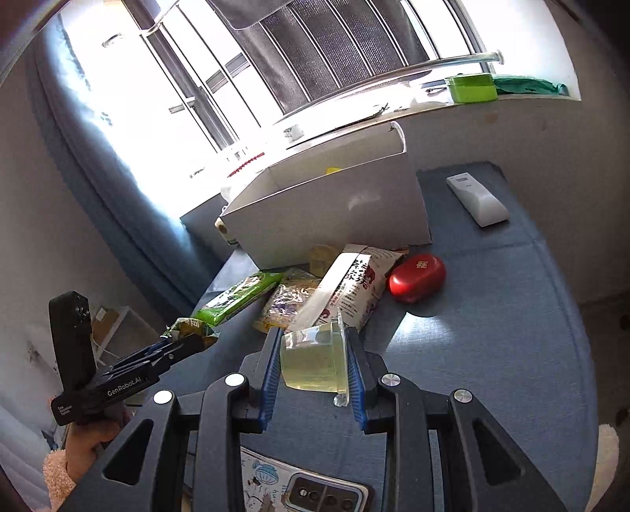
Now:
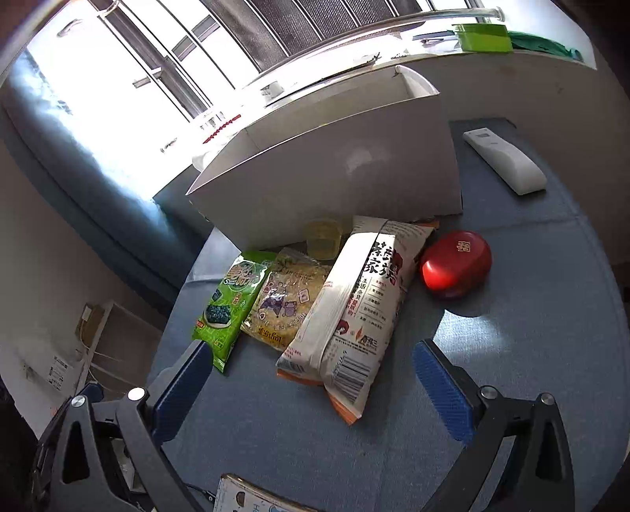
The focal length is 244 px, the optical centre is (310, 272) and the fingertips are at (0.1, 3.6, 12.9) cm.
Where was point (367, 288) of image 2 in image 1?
[345, 289]
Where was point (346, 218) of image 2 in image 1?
[340, 246]
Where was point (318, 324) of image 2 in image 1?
[308, 312]
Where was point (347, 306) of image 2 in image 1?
[330, 300]
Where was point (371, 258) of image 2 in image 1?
[350, 270]
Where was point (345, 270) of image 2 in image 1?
[332, 279]
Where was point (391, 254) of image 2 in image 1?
[366, 268]
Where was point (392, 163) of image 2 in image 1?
[378, 204]
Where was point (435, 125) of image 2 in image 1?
[410, 176]
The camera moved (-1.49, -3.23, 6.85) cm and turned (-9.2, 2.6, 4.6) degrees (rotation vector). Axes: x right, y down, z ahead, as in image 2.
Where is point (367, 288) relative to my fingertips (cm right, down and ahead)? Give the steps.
In image 1: (345, 289)
Lens distortion: small
With the camera's turn undone = (345, 289) rotated by (9.2, -2.6, -4.6) degrees = (334, 247)
Shift in y = 247 - 288 = -41 px
Pixels from centre = 247 - 272 = -25 px
Depth = (focal length * move down - pixels from centre * move ahead) / shift = (244 * (-3.23) - (-25) * 6.85) / (-41) = (-788.12 - (-171.25)) / (-41) = -616.87 / (-41) = 15.0 cm
Right of the camera = (x - centre x) * depth / focal length = (367 - 310) * 15.0 / 244 = 3.5 cm
Down from the camera = (y - centre y) * depth / focal length = (288 - 272) * 15.0 / 244 = 1.0 cm
Offset = (right, down, depth) - fingertips = (3.5, 1.0, 15.0) - (0.1, 3.6, 12.9) = (3.4, -2.6, 2.1) cm
Would closing now pinch that exact spot? no
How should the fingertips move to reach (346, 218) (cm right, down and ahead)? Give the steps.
In image 1: (340, 246)
Lens distortion: small
With the camera's turn undone = (340, 246) rotated by (9.2, -2.6, -4.6) degrees = (326, 204)
Shift in x = 326 - 346 = -20 px
Pixels from centre = 326 - 310 = 16 px
Depth = (focal length * move right - pixels from centre * move ahead) / shift = (244 * (-1.49) - 16 * 6.85) / (-20) = (-363.56 - 109.6) / (-20) = -473.16 / (-20) = 23.7 cm
Right of the camera = (x - centre x) * depth / focal length = (346 - 310) * 23.7 / 244 = 3.5 cm
Down from the camera = (y - centre y) * depth / focal length = (218 - 272) * 23.7 / 244 = -5.2 cm
Offset = (right, down, depth) - fingertips = (3.5, -5.2, 23.7) - (0.1, 3.6, 12.9) = (3.4, -8.8, 10.8) cm
Would closing now pinch that exact spot? no
